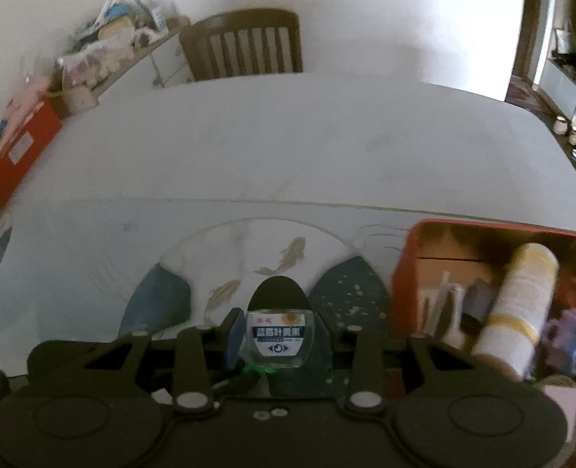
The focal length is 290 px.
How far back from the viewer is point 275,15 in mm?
795

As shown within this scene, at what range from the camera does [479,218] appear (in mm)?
250

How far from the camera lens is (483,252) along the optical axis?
20.5cm

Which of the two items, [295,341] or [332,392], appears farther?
[332,392]

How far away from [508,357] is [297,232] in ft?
0.664

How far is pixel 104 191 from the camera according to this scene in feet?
1.164

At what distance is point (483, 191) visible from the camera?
0.269 m

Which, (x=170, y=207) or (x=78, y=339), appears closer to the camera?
(x=78, y=339)

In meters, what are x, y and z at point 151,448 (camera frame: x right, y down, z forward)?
(-0.024, 0.037, 0.037)

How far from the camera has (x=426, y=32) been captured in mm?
796

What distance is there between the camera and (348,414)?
51 millimetres

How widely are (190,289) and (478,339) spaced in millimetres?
234

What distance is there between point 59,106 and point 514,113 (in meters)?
1.025

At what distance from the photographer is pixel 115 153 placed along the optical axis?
40.9 centimetres

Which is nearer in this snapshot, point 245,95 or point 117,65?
point 245,95

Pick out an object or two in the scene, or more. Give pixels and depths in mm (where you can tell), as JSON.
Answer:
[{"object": "small clear bottle", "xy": [277, 343]}, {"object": "red box", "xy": [403, 293], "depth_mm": 182}, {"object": "wooden chair", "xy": [243, 44], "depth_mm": 929}, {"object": "round table", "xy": [286, 143], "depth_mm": 346}]

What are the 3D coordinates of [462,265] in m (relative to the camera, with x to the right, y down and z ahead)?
(0.150, 0.025, 0.220)

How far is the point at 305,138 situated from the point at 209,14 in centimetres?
95.2
